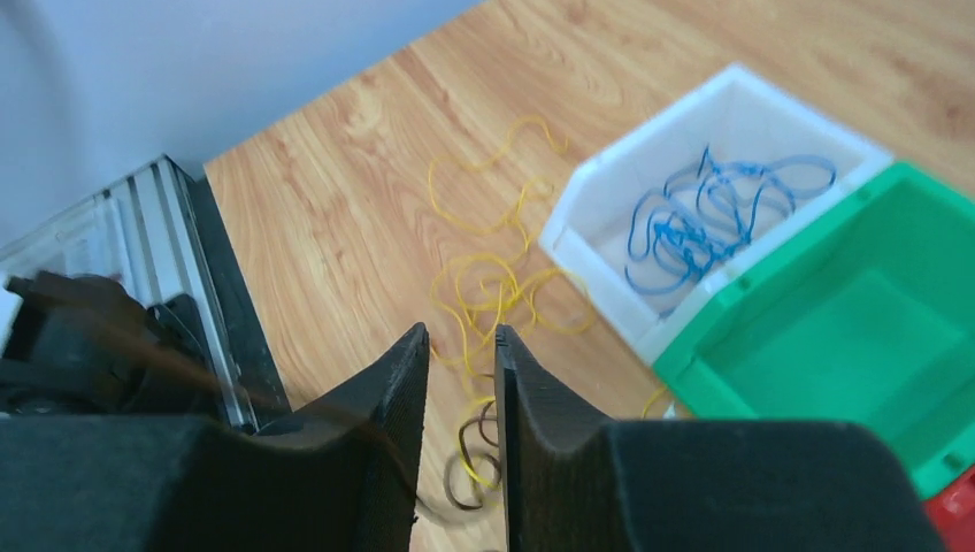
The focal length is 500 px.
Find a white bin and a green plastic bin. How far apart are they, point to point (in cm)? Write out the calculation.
White bin: at (739, 120), depth ≈ 35.2 cm
Green plastic bin: at (834, 336), depth ≈ 31.8 cm
Difference across the image ≈ 15.7 cm
Depth difference = 35.2 - 31.8 = 3.4 cm
Distance = √(difference across the image² + depth difference²) = √(15.7² + 3.4²) = 16.1 cm
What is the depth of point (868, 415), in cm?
29.3
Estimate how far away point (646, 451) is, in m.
0.033
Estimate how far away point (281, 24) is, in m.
0.526
